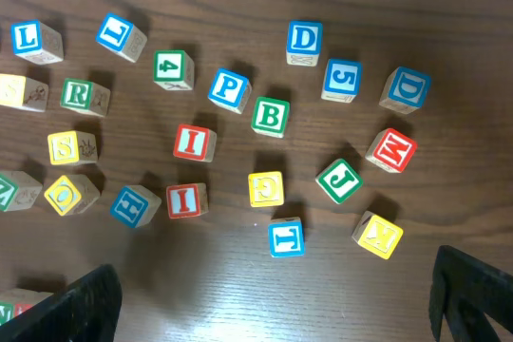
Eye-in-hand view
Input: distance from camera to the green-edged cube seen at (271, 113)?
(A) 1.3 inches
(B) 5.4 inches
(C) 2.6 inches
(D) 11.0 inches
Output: (D)
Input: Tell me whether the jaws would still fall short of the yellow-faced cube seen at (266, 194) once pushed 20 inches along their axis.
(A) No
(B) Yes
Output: (A)
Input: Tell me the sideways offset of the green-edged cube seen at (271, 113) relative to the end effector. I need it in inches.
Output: Right: 0.1 inches
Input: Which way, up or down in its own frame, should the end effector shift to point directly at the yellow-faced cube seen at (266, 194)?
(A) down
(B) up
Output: (A)
